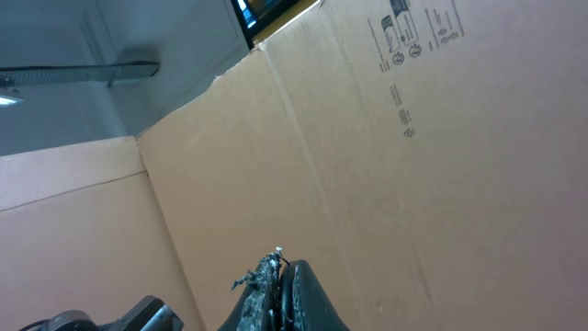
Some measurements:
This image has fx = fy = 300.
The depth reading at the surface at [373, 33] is 42.4 centimeters.
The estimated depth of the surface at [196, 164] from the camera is 82.1 centimeters.
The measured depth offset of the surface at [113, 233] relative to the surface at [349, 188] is 49.4 centimeters.
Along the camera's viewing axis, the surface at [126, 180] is 109.6 centimeters out.
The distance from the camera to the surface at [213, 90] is 68.9 centimeters.
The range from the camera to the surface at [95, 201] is 100.4 centimeters.
